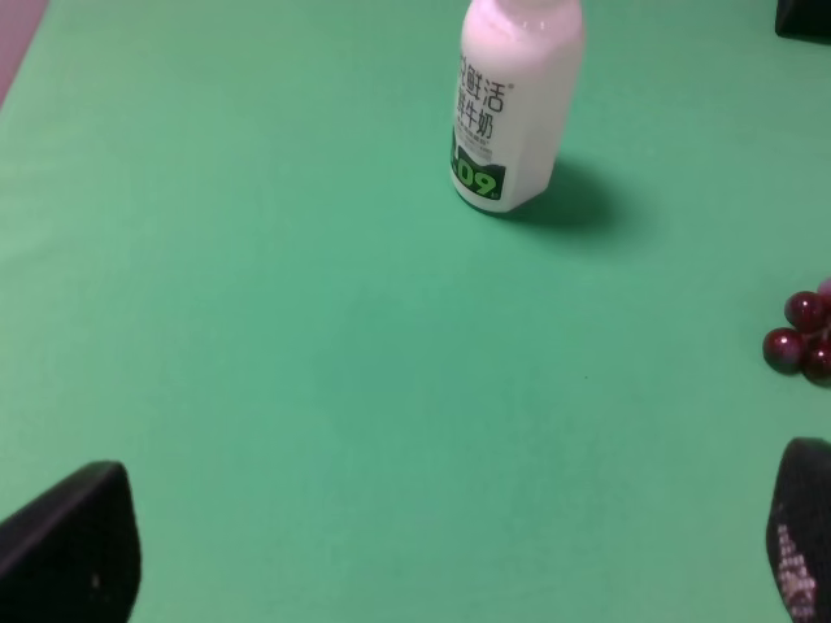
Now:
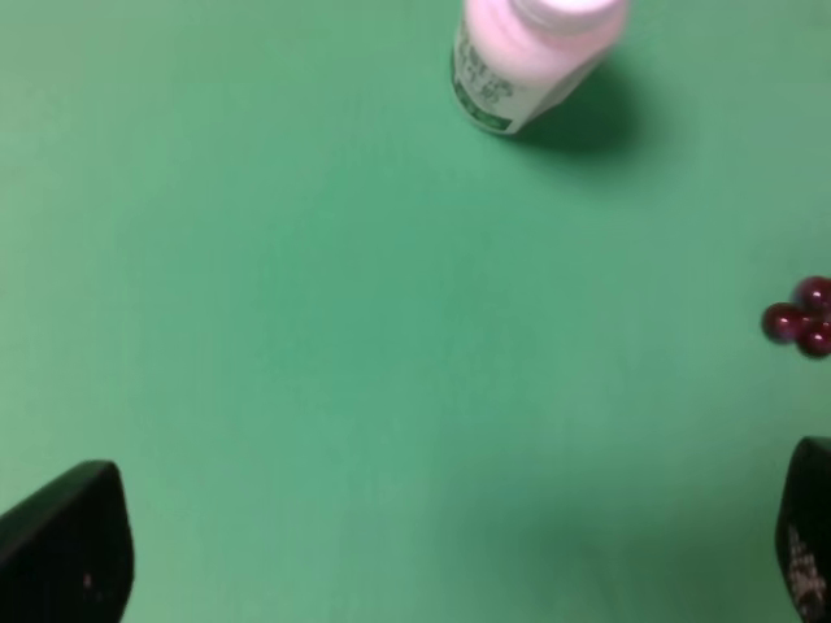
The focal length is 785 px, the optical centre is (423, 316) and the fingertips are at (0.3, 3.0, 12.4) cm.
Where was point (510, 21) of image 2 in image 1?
[497, 17]
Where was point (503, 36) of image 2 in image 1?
[492, 31]
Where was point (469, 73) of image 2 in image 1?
[467, 114]
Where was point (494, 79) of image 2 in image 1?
[487, 90]
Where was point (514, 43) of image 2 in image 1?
[501, 32]
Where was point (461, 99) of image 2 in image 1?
[461, 173]
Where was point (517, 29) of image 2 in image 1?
[503, 20]
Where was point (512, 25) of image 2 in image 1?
[499, 19]
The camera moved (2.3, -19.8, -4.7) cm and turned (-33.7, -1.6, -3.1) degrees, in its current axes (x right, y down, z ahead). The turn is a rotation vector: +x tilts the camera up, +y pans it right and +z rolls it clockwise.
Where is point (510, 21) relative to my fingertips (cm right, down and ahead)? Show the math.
Match in image 1: (497, 17)
Lens distortion: small
With the camera's turn undone = (497, 17) rotated by (33.7, 1.6, 3.1) degrees = (616, -780)
Parallax in y = -780 − 21 = -801 px
Pixels from centre = -780 − 316 = -1096 px
Depth = (focal length × move down − pixels from centre × move ahead) ÷ parallax = (785 × (-19.8) − (-1096) × (-4.7)) ÷ (-801) = (-15543 − 5151.2) ÷ (-801) = -20694.2 ÷ (-801) = 25.8 cm
Right of the camera = (x − centre x) × depth ÷ focal length = (510 − 423) × 25.8 ÷ 785 = 2.9 cm
Down from the camera = (y − centre y) × depth ÷ focal length = (21 − 316) × 25.8 ÷ 785 = -9.7 cm
Offset = (right, down, depth) − fingertips = (2.9, -9.7, 25.8) − (0.3, 3.0, 12.4) = (2.6, -12.7, 13.4) cm
Between the fingers? no
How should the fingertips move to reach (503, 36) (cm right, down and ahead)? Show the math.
Match in image 1: (492, 31)
Lens distortion: small
With the camera's turn undone = (492, 31) rotated by (33.7, 1.6, 3.1) degrees = (604, -745)
Parallax in y = -745 − 36 = -781 px
Pixels from centre = -745 − 316 = -1061 px
Depth = (focal length × move down − pixels from centre × move ahead) ÷ parallax = (785 × (-19.8) − (-1061) × (-4.7)) ÷ (-781) = (-15543 − 4986.7) ÷ (-781) = -20529.7 ÷ (-781) = 26.3 cm
Right of the camera ≈ 2.6 cm
Down from the camera ≈ -9.2 cm
Offset = (right, down, depth) − fingertips = (2.6, -9.2, 26.3) − (0.3, 3.0, 12.4) = (2.3, -12.2, 13.9) cm
Between the fingers? no
